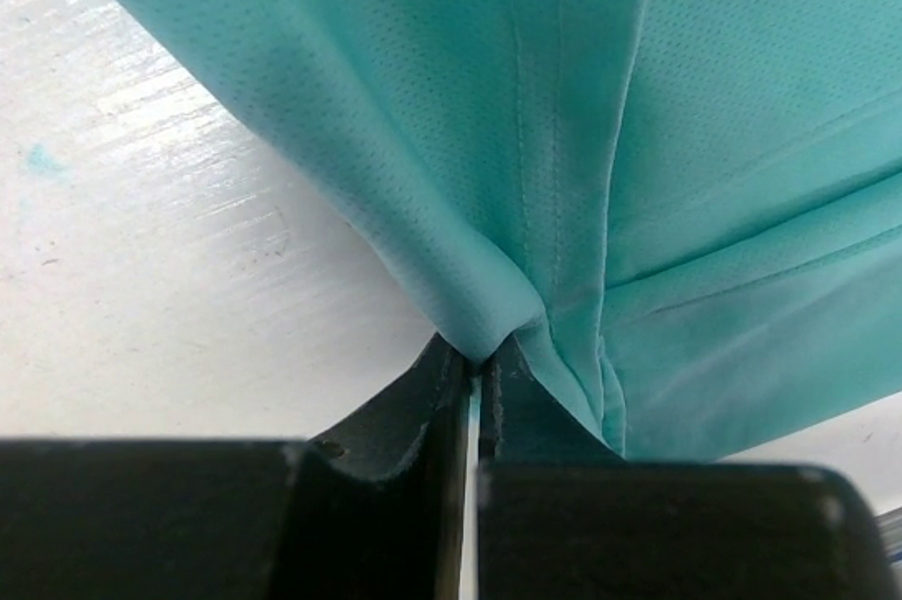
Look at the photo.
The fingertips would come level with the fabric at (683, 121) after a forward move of 0.7 inches.
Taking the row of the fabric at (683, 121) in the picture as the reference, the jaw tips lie below it.
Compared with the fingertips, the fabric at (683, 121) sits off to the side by 1.6 inches to the right.
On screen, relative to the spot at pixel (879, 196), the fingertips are lower.
